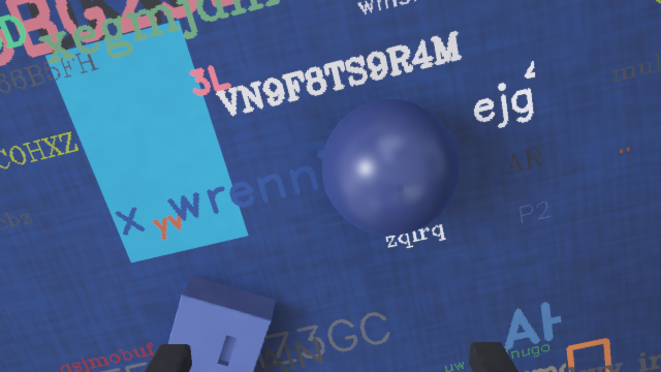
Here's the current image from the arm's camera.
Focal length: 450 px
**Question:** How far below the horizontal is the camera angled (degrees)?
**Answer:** 73°

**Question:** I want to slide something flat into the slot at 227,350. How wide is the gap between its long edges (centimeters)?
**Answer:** 0.6 centimeters

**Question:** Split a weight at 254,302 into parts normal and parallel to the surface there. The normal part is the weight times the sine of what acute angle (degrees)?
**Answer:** 0°

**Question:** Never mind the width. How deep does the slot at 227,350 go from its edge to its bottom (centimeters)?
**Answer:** 0.3 centimeters

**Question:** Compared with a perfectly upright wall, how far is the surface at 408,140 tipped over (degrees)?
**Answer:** 54°

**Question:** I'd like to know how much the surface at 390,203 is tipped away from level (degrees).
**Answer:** 12°

